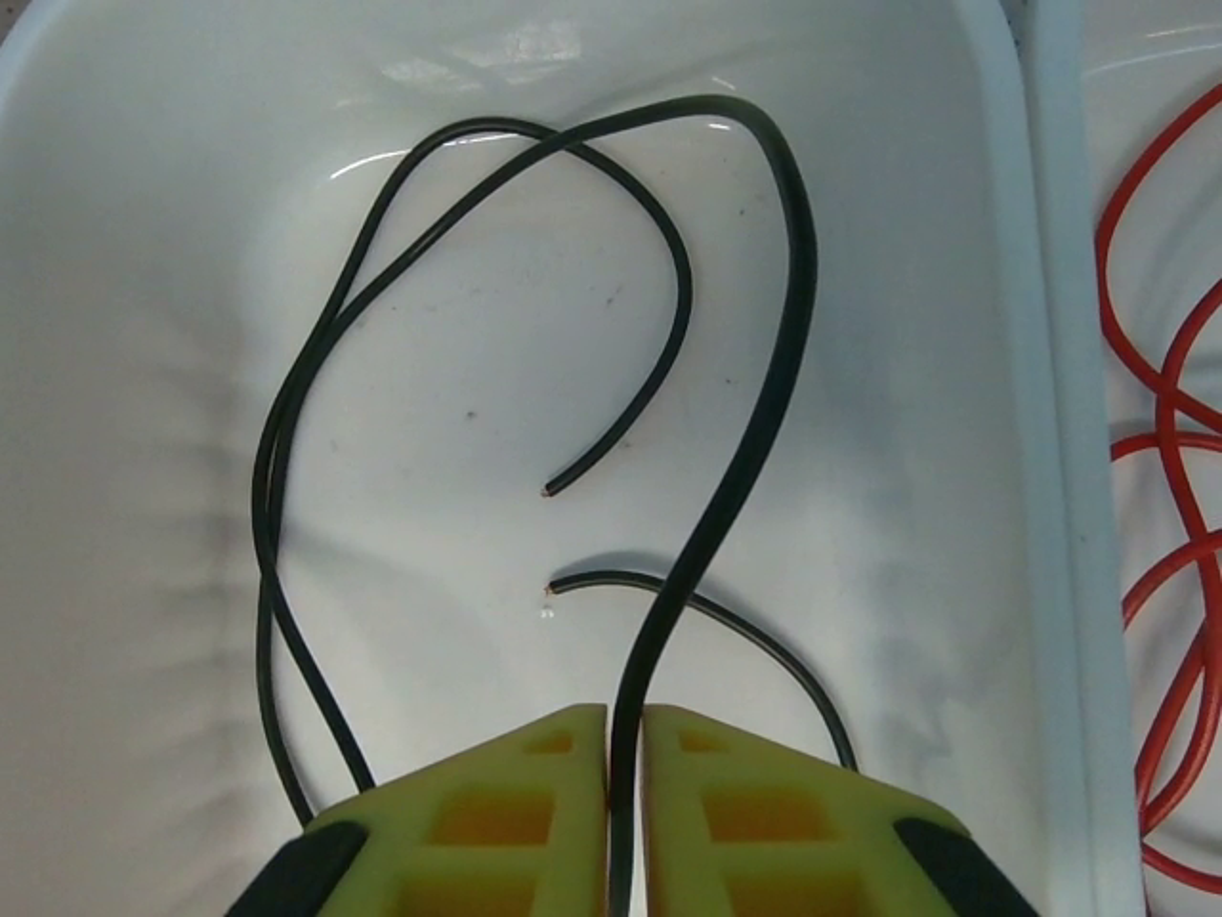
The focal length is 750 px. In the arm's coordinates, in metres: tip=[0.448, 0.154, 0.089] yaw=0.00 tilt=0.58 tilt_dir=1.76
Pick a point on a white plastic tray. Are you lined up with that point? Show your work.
White plastic tray: at (197, 151)
Spot straight below the gripper: (663, 661)
Error right in the image ≈ -0.090 m
Error up in the image ≈ 0.105 m
Image right, in the arm's axes = (cos(yaw), sin(yaw)) = (cos(0.00), sin(0.00)) = (1.000, 0.000)
Image up, in the arm's axes = (-sin(yaw), cos(yaw)) = (0.000, 1.000)
Move = error right × image right + error up × image up = -0.090 × (1.000, 0.000) + 0.105 × (0.000, 1.000) = (-0.090, 0.105) m
New position = tip + move = (0.448, 0.154) + (-0.090, 0.105) = (0.358, 0.259) m
Distance to move = √((-0.090)² + 0.105²) = 0.138 m
Lined up (within 0.02 m)? 0.138 ≥ 0.02, so no
